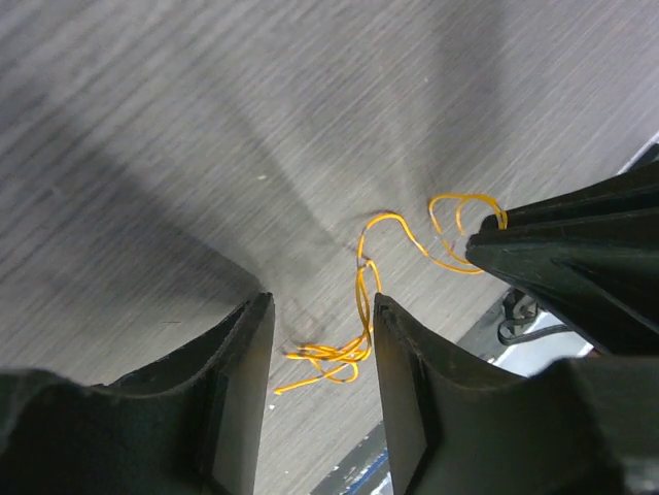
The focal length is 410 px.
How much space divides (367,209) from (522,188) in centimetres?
12.4

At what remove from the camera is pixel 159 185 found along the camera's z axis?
105 mm

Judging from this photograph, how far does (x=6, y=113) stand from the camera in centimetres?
7.9

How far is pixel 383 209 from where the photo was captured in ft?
0.548

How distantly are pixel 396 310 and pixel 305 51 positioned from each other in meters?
0.077

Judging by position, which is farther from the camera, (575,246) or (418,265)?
(418,265)

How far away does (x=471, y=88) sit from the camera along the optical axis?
159 millimetres

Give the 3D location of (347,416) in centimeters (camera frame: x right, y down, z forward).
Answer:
(1.1, 10.5, 25.6)

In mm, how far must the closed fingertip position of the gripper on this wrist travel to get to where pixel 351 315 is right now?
50

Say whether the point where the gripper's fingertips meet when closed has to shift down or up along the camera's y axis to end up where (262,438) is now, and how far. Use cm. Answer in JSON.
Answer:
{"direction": "down", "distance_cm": 7.9}

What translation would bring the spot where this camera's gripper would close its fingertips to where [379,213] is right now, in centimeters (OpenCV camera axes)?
(2.3, -3.3, 1.8)

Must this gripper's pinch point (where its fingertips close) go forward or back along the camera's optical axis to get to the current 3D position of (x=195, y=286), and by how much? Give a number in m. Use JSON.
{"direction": "back", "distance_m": 0.020}

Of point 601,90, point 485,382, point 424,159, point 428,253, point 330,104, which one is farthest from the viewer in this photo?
point 601,90

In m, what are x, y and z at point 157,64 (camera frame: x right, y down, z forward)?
(-0.039, -0.042, 0.090)

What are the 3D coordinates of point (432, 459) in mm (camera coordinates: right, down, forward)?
(17, 35, 67)

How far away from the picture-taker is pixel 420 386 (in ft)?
0.239

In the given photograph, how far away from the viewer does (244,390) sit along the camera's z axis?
0.308 feet

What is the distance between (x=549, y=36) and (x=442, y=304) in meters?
0.151

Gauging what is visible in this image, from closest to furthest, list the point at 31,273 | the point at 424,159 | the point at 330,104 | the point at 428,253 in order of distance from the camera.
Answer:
the point at 31,273 < the point at 330,104 < the point at 424,159 < the point at 428,253

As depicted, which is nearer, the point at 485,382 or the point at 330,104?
the point at 485,382

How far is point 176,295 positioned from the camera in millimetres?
127

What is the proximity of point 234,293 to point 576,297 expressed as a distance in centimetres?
12.6

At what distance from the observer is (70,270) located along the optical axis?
10.3cm

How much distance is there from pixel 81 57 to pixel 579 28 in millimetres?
202

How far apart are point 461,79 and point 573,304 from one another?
3.76 inches

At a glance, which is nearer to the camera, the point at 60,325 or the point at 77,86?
the point at 77,86

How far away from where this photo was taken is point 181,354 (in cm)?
8.7
